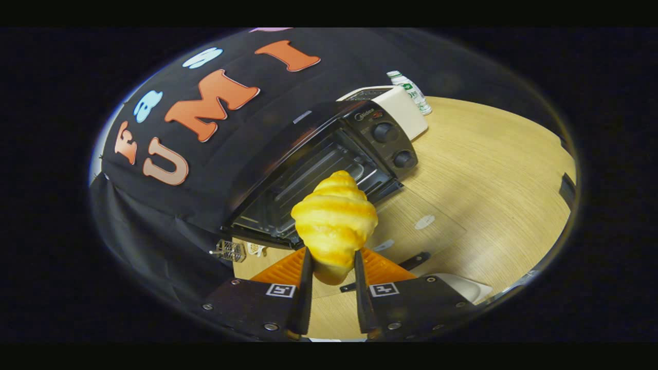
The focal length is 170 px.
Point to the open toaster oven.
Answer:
(308,174)

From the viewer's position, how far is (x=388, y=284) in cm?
7.2

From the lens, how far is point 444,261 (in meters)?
0.19

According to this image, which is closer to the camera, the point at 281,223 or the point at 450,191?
the point at 450,191

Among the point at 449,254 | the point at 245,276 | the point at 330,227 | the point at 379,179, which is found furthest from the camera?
the point at 245,276

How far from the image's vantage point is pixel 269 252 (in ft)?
1.53

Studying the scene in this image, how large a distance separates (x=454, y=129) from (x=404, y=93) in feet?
0.55

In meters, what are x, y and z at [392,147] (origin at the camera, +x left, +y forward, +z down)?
(-0.097, 0.253, -0.083)

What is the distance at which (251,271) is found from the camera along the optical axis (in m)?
0.47

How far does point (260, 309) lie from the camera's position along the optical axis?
51 millimetres

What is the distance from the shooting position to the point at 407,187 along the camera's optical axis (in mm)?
320

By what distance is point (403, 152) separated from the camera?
26.5 cm

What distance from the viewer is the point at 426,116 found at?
1.303 feet

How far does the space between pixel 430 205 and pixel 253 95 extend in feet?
2.50

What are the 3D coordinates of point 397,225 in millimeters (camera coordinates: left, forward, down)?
(-117, 286, 71)

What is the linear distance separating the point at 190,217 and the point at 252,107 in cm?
90.3

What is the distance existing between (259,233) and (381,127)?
1.075 feet

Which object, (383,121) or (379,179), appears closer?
(383,121)
